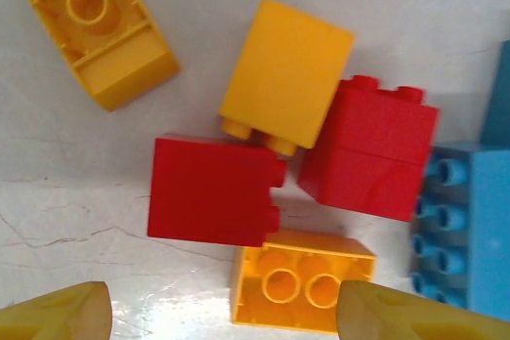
Query: Taking the long blue brick near 467,236 as the fixed target, in which direction, right or left, must the yellow lego near 294,56 travel within the frame?
(a) right
(b) left
Result: (a)
Query: Quick check: is the yellow lego near 294,56 more than 1 cm wide?
(a) Yes
(b) No
Result: (a)
Query: Toward the yellow lego near 294,56 in the image: is the long blue brick near 467,236 moved up or down?
(a) up
(b) down
Result: (a)
